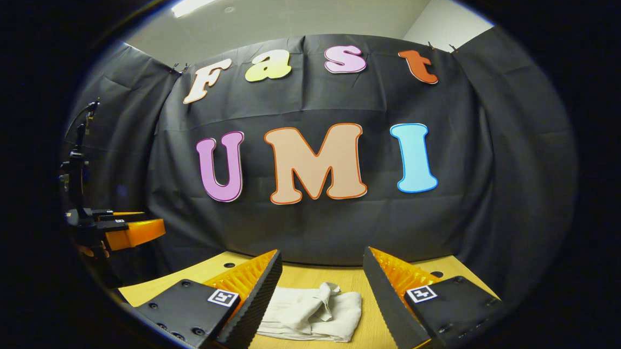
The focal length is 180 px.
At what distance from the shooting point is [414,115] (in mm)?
490

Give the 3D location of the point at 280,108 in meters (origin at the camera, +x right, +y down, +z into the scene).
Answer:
(-0.101, -0.250, 0.535)

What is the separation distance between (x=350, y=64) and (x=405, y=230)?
0.72 meters

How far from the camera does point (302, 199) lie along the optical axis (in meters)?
0.60

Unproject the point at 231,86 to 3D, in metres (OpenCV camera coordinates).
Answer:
(-0.315, -0.391, 0.555)

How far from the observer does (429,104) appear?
1.583ft

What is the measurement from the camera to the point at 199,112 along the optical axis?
56.8cm

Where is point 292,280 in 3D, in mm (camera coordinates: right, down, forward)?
(-77, 458, 546)

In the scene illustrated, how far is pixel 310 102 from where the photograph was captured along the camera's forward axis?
0.52m

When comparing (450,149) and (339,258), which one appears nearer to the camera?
(450,149)

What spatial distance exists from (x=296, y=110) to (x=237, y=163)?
291mm

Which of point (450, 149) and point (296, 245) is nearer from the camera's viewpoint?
point (450, 149)

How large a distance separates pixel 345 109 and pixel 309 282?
27.61 inches

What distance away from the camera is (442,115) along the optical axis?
0.48m

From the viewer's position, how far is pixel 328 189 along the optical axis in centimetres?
57.0

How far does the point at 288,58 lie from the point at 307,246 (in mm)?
827

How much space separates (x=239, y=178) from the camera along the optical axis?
0.59m

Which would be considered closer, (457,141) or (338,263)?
(457,141)

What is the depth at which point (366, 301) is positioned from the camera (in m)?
0.37

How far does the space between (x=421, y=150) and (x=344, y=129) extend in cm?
27.6

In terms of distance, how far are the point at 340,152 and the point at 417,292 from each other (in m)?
0.51
